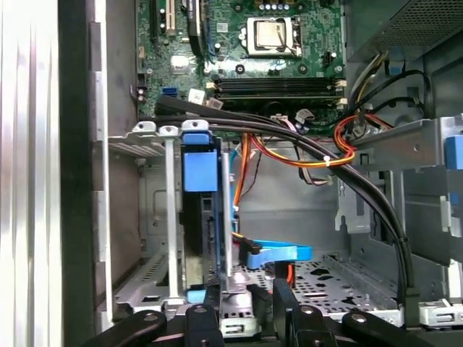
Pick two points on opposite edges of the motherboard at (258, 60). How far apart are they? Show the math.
Actual span ≈ 24.4 cm
Edges: (137, 60), (342, 60)
Apparent span = 342 - 137 = 205 px
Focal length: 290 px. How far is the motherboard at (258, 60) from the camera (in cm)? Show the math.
Depth = focal length × actual span / apparent span = 290 × 24.4 / 205 = 34.5 cm
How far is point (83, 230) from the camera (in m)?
0.17
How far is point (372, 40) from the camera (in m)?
0.30
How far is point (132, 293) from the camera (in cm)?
20.4
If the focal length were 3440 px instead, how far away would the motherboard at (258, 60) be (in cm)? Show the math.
Depth = focal length × actual span / apparent span = 3440 × 24.4 / 205 = 409.4 cm
